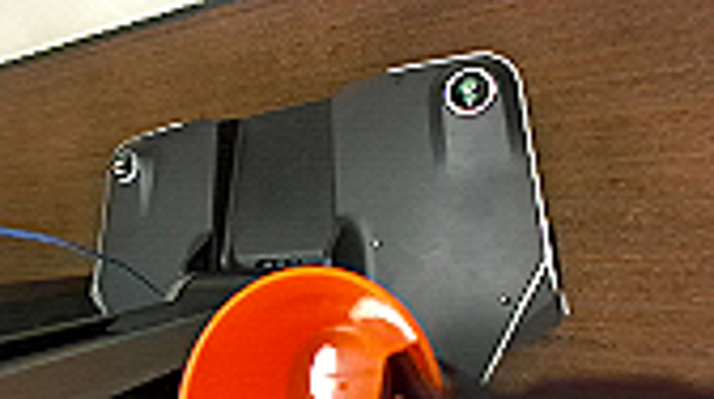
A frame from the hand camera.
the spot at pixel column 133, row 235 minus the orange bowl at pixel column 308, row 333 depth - 43.7 centimeters
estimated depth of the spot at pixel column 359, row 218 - 45.9 centimeters
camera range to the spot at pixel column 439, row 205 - 42.9 centimeters
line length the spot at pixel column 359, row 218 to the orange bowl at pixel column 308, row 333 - 29.6 centimeters
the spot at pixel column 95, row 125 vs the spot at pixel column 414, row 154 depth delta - 42.4 centimeters
